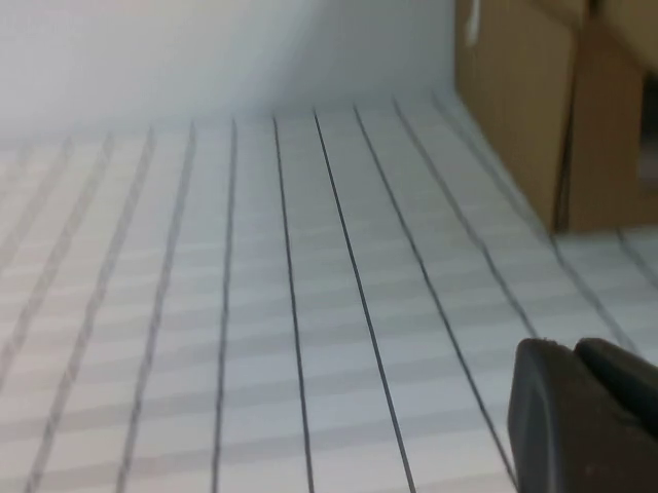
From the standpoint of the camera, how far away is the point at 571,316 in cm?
38.7

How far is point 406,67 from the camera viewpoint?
709 millimetres

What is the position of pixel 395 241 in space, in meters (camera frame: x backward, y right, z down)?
(-0.478, 0.056, -0.010)

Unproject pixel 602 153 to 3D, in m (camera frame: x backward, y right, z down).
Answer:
(-0.420, 0.188, -0.068)

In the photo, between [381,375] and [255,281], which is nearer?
[381,375]

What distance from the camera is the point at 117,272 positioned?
0.476 m

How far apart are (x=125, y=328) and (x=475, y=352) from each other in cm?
22.7

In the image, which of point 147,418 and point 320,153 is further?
point 320,153

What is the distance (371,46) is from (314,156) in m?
0.159

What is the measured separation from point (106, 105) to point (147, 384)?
0.417 meters

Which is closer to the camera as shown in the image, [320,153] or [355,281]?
[355,281]

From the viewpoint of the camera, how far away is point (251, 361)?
380mm

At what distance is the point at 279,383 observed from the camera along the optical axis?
0.361m

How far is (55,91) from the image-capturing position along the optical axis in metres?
0.671

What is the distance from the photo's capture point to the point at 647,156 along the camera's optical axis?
0.433 meters

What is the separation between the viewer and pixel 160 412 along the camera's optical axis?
13.81 inches

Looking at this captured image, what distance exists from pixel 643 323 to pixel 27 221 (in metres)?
0.497

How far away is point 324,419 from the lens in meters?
0.335

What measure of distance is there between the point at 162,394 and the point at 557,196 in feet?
0.972

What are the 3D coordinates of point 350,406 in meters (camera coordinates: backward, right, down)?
(-0.342, 0.015, 0.083)

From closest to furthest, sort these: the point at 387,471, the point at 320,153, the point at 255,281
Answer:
the point at 387,471 < the point at 255,281 < the point at 320,153

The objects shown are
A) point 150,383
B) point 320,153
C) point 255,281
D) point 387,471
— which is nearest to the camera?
point 387,471

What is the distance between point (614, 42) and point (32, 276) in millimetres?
439
